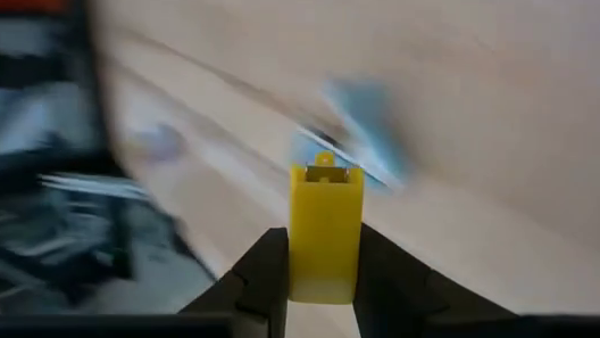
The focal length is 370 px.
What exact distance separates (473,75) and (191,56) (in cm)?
25.0

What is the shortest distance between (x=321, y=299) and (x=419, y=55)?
0.12 meters

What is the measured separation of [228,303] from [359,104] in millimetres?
136

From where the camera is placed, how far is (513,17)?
134 millimetres

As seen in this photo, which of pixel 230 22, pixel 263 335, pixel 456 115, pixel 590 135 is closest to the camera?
pixel 263 335

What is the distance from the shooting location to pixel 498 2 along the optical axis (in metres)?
0.14

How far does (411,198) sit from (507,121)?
2.30 inches

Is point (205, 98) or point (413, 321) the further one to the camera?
point (205, 98)

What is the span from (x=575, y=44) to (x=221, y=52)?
0.23 meters

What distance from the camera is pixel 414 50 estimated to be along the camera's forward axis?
0.17 m

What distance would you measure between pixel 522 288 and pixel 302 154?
139 mm

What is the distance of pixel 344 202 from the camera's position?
0.288ft

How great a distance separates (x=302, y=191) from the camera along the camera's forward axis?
89 millimetres

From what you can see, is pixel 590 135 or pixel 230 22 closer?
pixel 590 135

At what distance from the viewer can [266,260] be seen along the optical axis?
0.255 feet

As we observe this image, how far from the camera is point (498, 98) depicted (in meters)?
0.14

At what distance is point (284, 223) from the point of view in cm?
28.1

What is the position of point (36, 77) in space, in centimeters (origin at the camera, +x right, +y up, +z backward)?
(-37.4, 13.0, -49.9)

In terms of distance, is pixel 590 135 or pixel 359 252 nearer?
pixel 359 252

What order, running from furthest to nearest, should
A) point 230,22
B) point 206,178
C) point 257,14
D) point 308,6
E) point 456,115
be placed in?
point 206,178 > point 230,22 > point 257,14 > point 308,6 > point 456,115

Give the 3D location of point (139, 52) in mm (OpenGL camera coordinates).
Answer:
(-186, 134, -415)

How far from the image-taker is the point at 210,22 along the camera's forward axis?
28.6 cm

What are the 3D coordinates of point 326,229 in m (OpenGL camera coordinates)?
(0.006, -0.014, -0.088)
